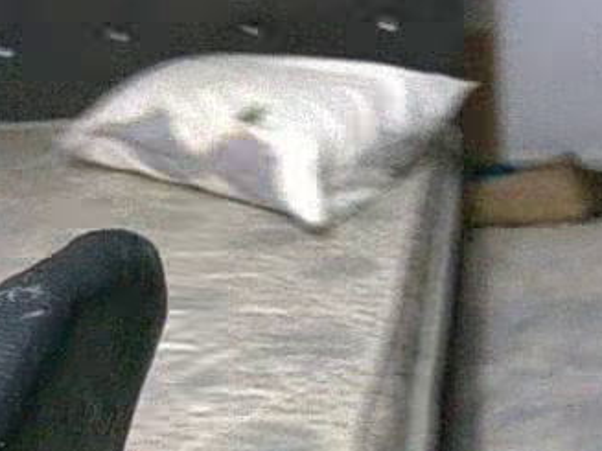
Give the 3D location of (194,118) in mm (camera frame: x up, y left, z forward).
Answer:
(159, 157, 1134)

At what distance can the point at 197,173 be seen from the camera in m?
1.137

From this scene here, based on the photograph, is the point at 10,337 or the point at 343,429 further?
the point at 343,429

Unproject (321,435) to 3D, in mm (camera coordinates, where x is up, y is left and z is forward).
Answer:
(-188, -19, 674)

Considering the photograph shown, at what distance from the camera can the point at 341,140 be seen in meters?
1.035

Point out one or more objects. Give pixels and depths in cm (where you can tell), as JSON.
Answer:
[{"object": "white pillow", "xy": [264, 129], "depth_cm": 104.9}, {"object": "small brown box", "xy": [549, 186]}]

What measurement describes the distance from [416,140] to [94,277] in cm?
103.3

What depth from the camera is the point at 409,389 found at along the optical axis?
2.595 ft

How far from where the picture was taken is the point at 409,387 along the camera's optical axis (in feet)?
2.601

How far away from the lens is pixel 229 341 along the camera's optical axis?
2.696 feet

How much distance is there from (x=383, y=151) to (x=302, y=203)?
0.162 meters

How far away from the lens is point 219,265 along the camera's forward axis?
0.967 m

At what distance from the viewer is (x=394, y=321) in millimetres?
818

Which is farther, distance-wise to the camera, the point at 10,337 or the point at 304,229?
the point at 304,229

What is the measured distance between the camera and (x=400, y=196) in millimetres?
1073

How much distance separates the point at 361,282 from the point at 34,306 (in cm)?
81.5

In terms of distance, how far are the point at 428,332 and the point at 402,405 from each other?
16.5cm
